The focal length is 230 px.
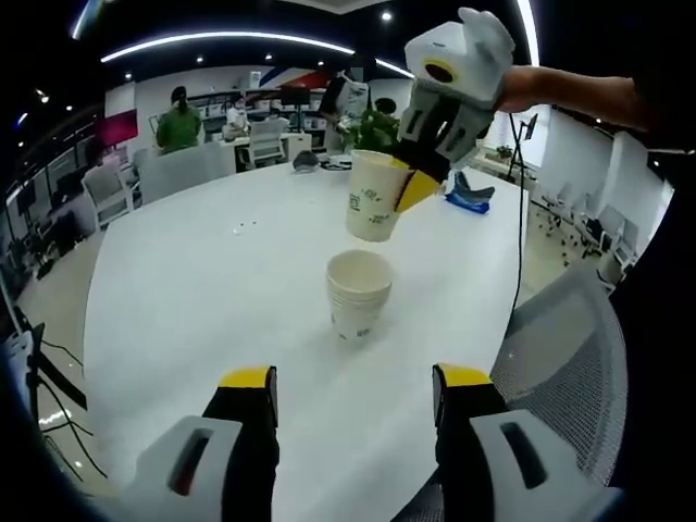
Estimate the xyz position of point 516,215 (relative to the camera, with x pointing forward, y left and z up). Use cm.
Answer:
(81.4, -70.3, 19.9)

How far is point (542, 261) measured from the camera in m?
2.091

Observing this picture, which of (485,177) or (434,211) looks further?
(485,177)

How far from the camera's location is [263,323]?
0.315 meters

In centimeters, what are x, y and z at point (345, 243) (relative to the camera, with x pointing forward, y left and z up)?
(51.0, 2.1, 4.1)

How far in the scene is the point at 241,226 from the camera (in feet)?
1.801

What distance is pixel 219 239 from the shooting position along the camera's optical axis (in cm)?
49.1

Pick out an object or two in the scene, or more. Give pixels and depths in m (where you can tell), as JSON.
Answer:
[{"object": "white round table", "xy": [196, 283], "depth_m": 0.365}, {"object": "mesh chair", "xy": [566, 370]}]

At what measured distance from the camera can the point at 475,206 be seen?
2.509 feet

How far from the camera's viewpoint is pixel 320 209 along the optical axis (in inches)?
25.76

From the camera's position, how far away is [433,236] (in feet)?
1.874

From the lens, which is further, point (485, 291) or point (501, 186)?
point (501, 186)

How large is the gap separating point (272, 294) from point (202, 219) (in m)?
0.424

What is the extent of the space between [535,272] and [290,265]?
2506mm

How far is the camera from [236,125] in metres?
2.928

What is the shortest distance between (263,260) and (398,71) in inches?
246.19

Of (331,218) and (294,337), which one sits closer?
(294,337)

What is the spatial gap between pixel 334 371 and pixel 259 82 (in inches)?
225.06
